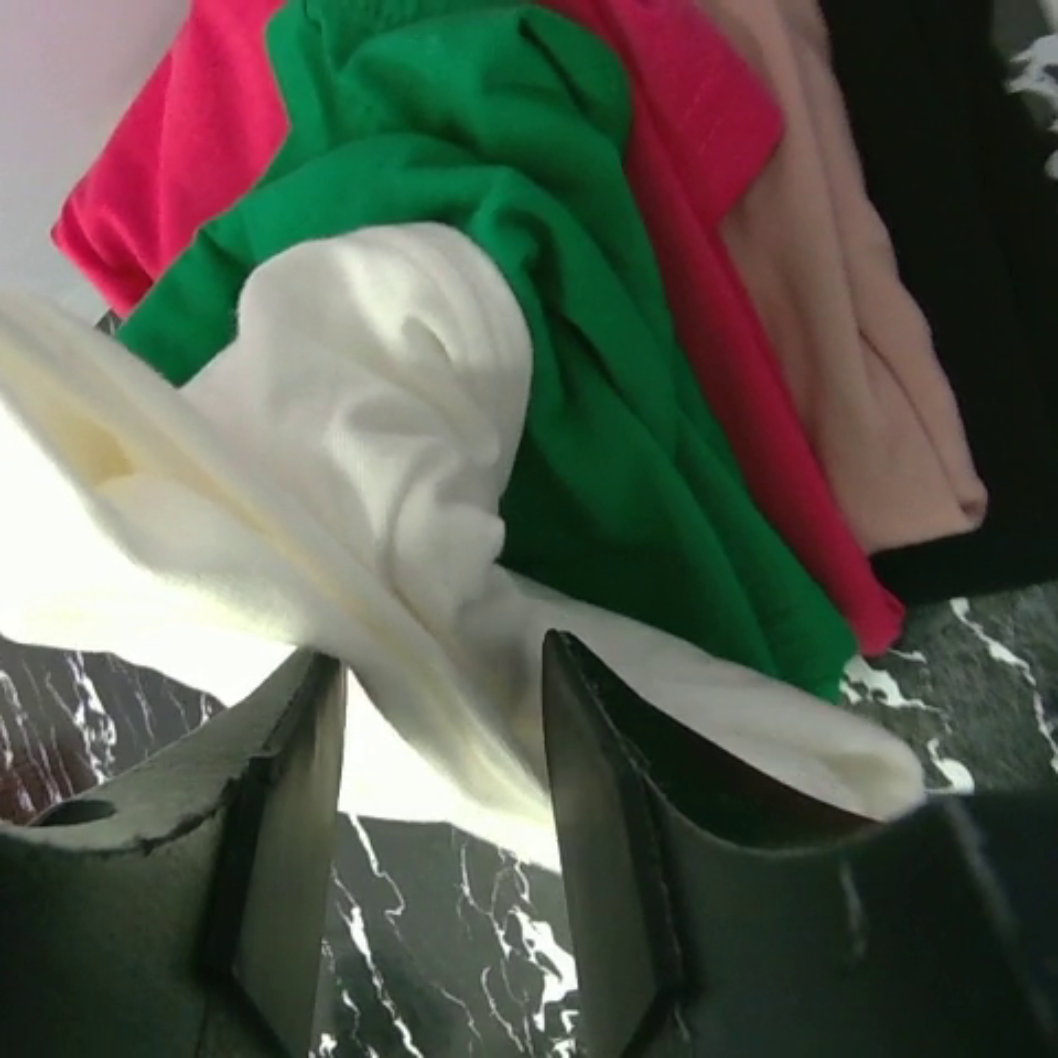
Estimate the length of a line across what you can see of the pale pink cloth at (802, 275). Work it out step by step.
Actual size ≈ 3.1 cm
Edge pixels: (750, 294), (891, 245)
Size in the image = √((891 − 750)² + (294 − 245)²) = 149 px
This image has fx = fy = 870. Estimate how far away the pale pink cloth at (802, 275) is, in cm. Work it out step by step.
Distance = focal length × actual size / size in the image = 870 × 3.1 / 149 = 18.1 cm
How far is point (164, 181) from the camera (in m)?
0.249
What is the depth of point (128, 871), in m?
0.049
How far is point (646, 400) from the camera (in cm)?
16.8
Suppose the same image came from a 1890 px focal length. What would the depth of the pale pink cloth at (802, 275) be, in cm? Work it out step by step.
Distance = focal length × actual size / size in the image = 1890 × 3.1 / 149 = 39.3 cm
